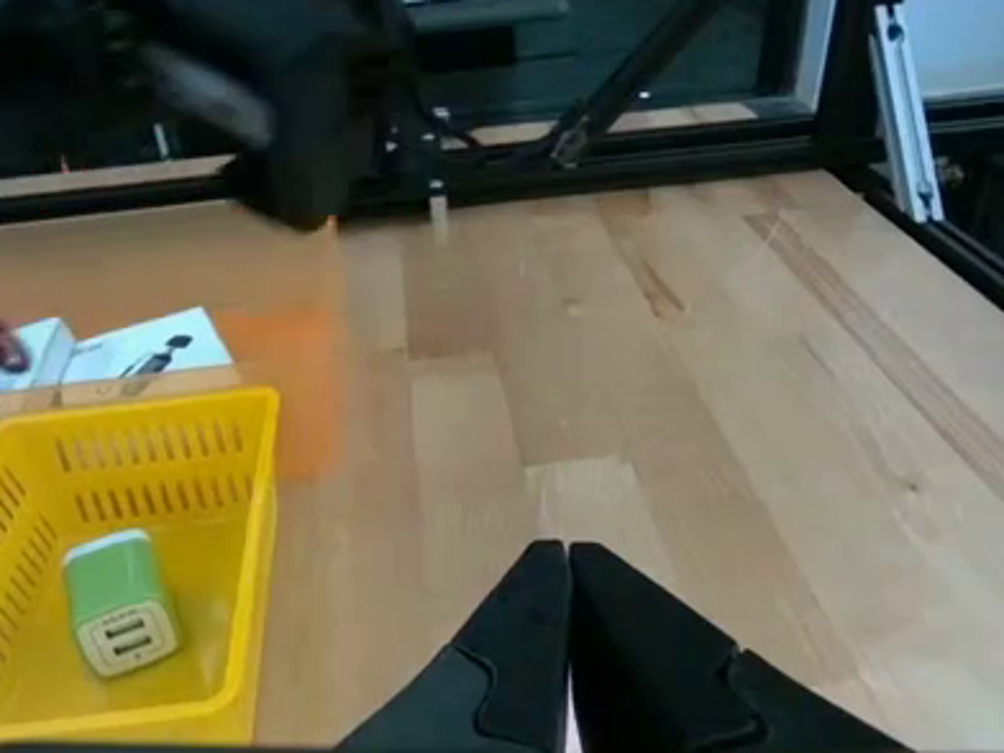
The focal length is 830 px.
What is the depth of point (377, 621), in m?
0.300
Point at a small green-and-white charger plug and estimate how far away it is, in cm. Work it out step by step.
Location: (121, 608)
Edges: (97, 542), (138, 666)
Span in pixels = √((138 - 97)² + (666 - 542)²) = 131 px
True span ≈ 4.5 cm
Depth = focal length × true span / span in pixels = 830 × 4.5 / 131 = 28.5 cm
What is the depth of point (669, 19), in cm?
54.2
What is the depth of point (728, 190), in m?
0.596
